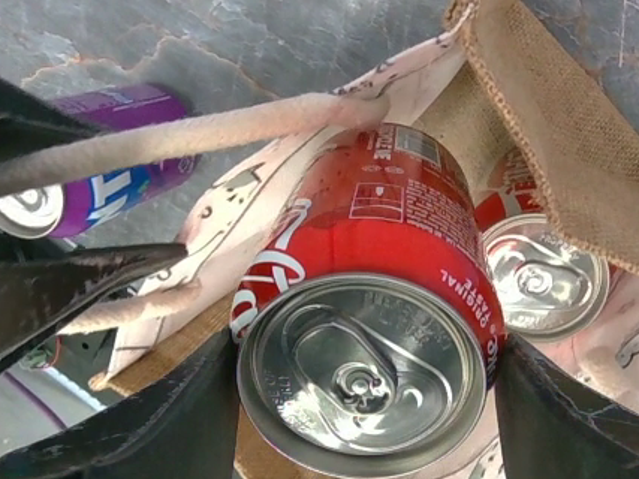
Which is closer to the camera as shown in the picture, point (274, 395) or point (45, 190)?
point (274, 395)

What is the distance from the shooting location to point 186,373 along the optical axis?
116 millimetres

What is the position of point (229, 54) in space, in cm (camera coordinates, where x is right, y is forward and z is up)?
(-5.0, 34.9, 10.5)

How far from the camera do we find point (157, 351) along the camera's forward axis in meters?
0.256

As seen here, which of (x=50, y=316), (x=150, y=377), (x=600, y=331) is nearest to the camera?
(x=50, y=316)

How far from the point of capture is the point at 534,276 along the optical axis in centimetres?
20.9

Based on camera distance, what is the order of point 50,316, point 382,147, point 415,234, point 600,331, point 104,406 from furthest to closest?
1. point 104,406
2. point 600,331
3. point 382,147
4. point 50,316
5. point 415,234

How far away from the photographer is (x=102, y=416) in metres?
0.095

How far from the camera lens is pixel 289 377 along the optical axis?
4.97 inches

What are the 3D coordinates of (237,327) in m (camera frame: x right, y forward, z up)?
(-0.018, 0.129, -0.019)

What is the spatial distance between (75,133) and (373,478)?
129mm

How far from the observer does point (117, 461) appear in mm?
76

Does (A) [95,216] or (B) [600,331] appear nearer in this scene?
(B) [600,331]

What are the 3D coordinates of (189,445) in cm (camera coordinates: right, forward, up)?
(-2.3, 10.2, -3.6)

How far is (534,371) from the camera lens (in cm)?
10.8

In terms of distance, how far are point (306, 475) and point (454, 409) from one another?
168 millimetres

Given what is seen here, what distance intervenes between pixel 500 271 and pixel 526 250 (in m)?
0.013

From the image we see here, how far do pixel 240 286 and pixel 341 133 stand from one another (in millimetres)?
76

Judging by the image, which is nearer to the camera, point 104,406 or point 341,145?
point 341,145

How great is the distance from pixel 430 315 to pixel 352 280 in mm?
17

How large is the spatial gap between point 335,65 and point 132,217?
180 mm

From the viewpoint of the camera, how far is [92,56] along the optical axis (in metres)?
0.381

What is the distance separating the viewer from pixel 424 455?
12.9 centimetres
